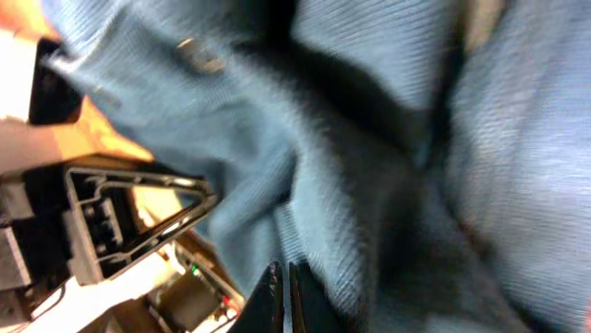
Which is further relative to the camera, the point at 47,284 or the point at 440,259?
the point at 47,284

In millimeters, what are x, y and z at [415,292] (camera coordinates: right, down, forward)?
(36, 37, 88)

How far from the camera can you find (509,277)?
0.088m

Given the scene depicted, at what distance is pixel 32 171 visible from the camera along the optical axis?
131 millimetres

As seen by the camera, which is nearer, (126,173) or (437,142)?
(437,142)

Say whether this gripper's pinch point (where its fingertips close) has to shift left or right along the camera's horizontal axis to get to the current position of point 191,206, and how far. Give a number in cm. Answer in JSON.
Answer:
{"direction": "left", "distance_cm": 5.6}

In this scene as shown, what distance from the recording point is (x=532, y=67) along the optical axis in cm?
6.4

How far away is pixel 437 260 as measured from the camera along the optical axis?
0.088 metres

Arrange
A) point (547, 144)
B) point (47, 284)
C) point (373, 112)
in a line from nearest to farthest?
1. point (547, 144)
2. point (373, 112)
3. point (47, 284)

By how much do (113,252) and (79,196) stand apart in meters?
0.034

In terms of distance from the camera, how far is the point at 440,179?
90 millimetres

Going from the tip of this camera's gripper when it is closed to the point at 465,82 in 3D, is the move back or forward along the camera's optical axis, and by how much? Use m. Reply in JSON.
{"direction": "back", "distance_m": 0.020}

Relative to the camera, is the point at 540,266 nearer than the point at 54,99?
Yes

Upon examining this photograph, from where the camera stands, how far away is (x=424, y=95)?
78 millimetres

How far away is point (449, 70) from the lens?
0.075 meters

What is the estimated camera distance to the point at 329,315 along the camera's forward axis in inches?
2.38

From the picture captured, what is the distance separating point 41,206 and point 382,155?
15.0cm

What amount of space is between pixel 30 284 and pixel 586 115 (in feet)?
0.677

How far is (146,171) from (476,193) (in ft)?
0.495

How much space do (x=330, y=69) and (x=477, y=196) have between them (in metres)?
0.055

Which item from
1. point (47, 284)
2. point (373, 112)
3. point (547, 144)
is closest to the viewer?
point (547, 144)

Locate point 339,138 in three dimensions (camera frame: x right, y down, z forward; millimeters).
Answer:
(12, -7, 80)

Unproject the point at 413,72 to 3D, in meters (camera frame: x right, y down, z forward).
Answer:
(0.030, -0.023, 0.075)

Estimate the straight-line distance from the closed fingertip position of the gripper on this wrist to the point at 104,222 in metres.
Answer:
0.116

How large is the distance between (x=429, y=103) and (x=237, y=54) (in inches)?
2.27

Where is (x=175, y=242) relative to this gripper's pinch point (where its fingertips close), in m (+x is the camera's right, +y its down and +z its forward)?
(-0.166, 0.074, 0.330)

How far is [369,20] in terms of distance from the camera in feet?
0.243
